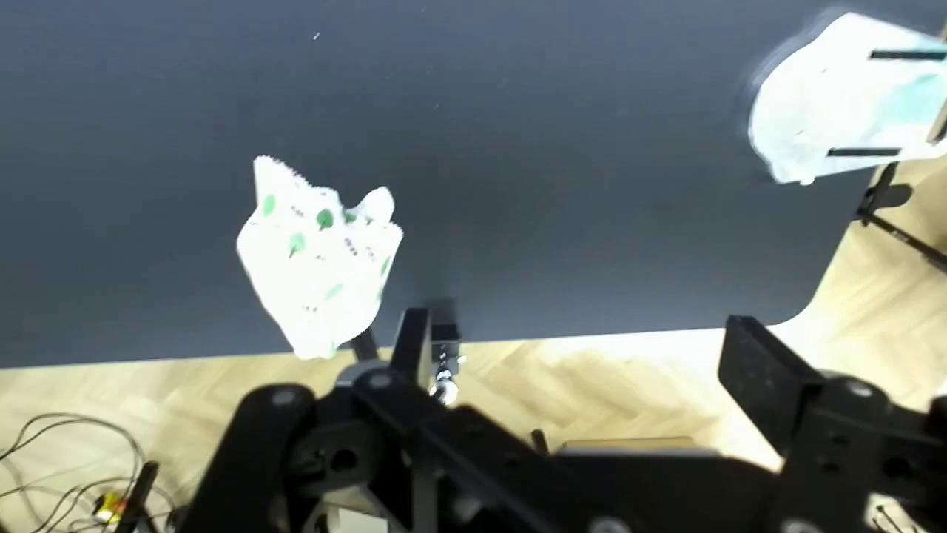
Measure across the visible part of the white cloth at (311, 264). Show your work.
Actual size ~ 11.0 cm
Endpoints: (236, 245), (385, 283)
Apparent size = sqrt((385 - 236)**2 + (283 - 245)**2) = 154 px
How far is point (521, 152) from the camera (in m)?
0.616
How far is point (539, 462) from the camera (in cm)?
8.5
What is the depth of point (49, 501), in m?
1.913
